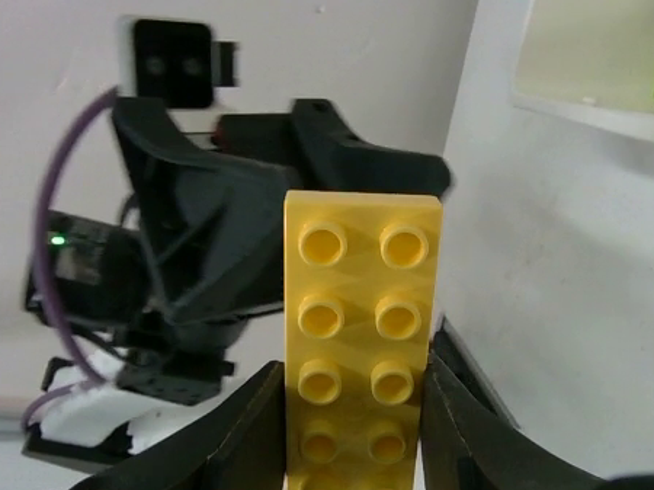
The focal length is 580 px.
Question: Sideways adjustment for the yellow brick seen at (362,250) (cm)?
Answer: Right: 0.2 centimetres.

